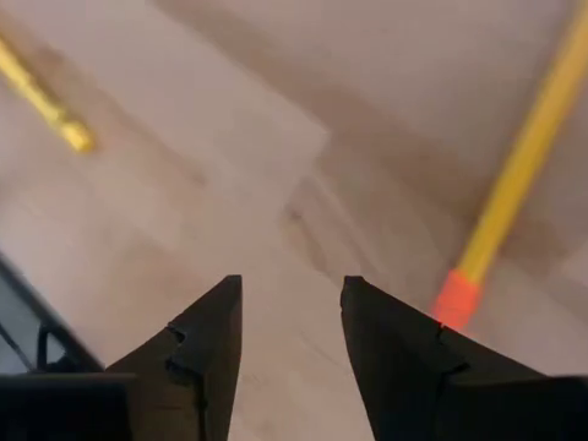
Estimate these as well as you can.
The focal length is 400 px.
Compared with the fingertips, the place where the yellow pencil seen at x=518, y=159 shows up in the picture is higher.
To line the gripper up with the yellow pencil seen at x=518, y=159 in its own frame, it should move 6.3 centimeters right and 3.3 centimeters up.
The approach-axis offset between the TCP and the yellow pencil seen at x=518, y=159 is 1.6 centimeters.
